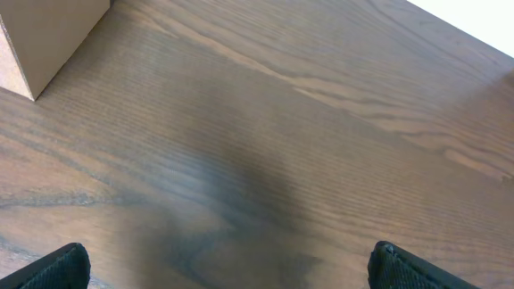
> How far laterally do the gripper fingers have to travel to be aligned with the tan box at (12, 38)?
13.4 centimetres to the left
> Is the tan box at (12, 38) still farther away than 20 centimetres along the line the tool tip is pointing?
Nope
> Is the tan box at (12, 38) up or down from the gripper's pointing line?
Up
